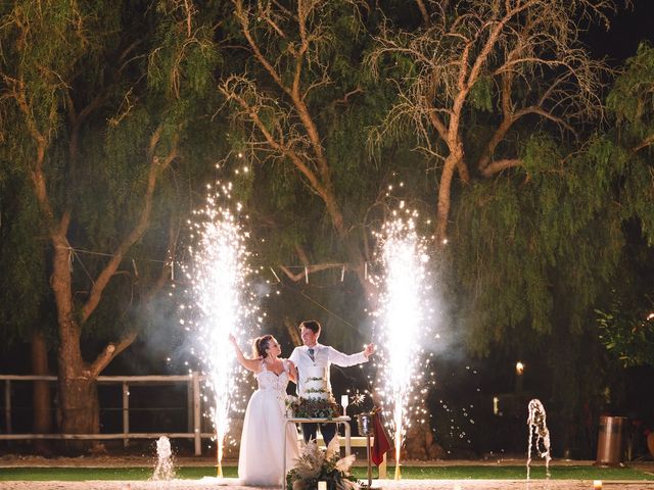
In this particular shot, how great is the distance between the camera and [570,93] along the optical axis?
23.3 metres

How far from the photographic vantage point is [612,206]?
66.0ft

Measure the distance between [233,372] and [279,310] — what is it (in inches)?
51.0

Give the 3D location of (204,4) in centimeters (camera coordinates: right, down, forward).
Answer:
(-193, -381, 2084)

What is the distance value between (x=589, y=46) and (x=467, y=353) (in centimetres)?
576

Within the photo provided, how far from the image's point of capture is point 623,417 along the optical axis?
21312 millimetres

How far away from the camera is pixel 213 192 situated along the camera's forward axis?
2091cm

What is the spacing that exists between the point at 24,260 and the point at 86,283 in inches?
72.4

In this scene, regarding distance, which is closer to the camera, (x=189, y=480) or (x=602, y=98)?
(x=189, y=480)

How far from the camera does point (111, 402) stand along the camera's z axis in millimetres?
28453

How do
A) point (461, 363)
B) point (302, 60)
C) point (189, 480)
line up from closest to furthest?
point (189, 480) → point (302, 60) → point (461, 363)

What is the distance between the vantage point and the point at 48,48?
63.6 ft

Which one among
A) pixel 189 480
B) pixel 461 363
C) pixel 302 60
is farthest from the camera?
pixel 461 363

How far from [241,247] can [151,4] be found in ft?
13.4

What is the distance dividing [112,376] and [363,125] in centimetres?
804

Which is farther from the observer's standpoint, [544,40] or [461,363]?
[461,363]

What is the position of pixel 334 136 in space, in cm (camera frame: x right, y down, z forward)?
(12, -168, 2031)

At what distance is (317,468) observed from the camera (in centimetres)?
1250

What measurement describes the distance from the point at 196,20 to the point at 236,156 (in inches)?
85.9

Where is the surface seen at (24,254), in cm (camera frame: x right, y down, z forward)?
(-483, 15, 2097)

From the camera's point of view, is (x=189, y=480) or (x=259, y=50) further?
(x=259, y=50)

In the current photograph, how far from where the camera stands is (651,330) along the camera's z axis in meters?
20.5

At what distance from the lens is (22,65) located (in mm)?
19375
